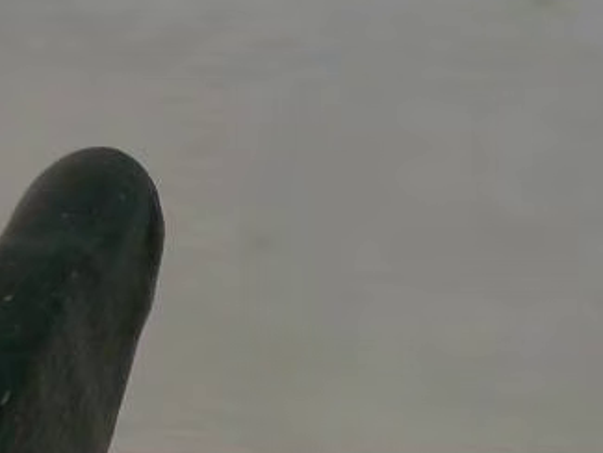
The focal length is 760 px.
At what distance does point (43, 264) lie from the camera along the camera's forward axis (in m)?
0.073

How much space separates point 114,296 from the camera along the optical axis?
8.4 centimetres

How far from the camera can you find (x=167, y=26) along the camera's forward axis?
42.3 centimetres

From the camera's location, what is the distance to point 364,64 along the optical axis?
428mm

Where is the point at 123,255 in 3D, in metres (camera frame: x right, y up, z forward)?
(-0.020, -0.003, 0.087)

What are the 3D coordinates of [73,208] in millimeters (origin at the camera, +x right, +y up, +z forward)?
(-25, 2, 86)

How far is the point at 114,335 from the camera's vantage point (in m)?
0.084

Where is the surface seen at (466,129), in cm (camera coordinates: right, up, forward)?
(10.1, 6.0, 45.5)

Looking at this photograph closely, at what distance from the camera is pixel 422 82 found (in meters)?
0.433

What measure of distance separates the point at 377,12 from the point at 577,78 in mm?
123

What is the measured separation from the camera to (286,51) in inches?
16.81

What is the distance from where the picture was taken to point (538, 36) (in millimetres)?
406

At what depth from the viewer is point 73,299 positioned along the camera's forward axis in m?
0.072
